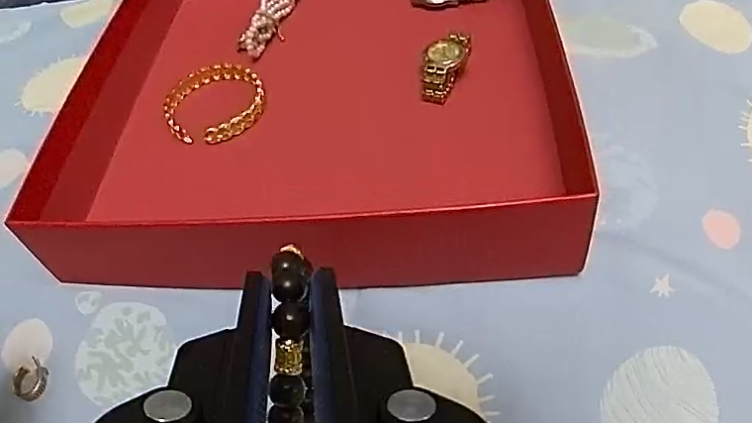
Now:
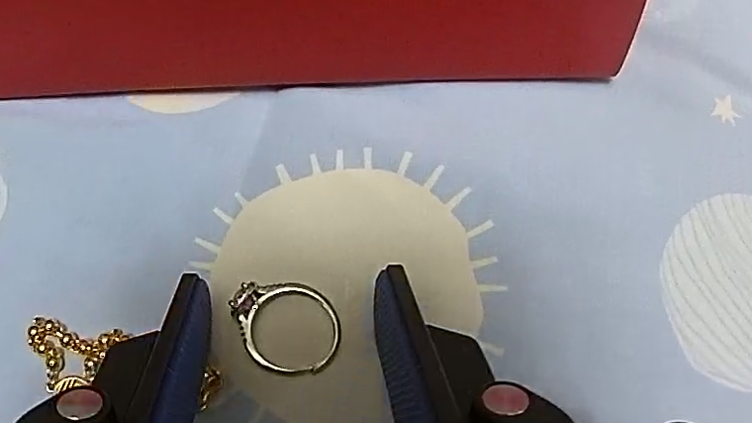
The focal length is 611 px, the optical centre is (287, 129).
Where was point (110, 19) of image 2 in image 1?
[254, 252]
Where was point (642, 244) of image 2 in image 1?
[590, 383]
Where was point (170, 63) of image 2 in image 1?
hidden
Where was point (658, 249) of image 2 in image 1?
[601, 386]
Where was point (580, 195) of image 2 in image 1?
[550, 354]
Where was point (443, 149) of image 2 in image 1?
[464, 328]
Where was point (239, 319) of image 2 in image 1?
out of view
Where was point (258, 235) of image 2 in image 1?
hidden
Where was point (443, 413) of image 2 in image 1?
on the gripper
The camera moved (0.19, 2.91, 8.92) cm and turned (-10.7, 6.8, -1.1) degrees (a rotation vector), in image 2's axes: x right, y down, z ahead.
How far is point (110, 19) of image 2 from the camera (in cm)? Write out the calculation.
Match in image 1: (254, 252)
Lens distortion: too large to triangulate
Estimated depth: about 13.9 cm
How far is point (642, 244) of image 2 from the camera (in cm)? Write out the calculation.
Match in image 1: (590, 383)
Lens distortion: too large to triangulate
Estimated depth: about 12.1 cm
